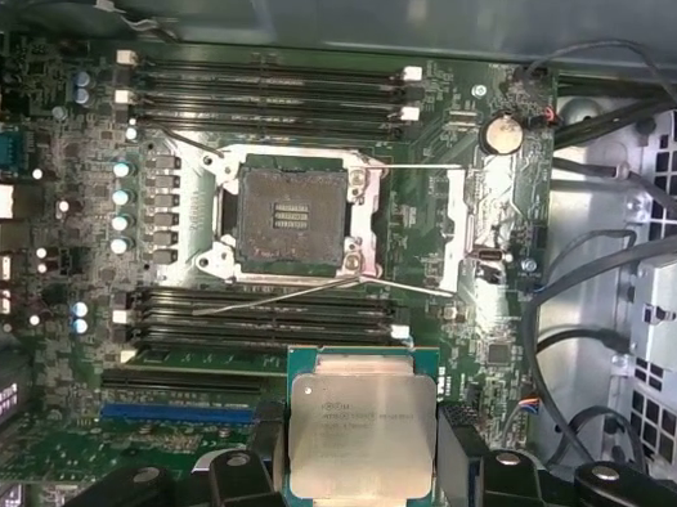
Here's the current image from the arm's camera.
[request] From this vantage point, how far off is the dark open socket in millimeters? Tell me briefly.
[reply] That's 282 mm.
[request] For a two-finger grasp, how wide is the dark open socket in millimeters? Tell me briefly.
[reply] Around 59 mm across.
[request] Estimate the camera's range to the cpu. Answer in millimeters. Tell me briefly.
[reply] Approximately 145 mm.
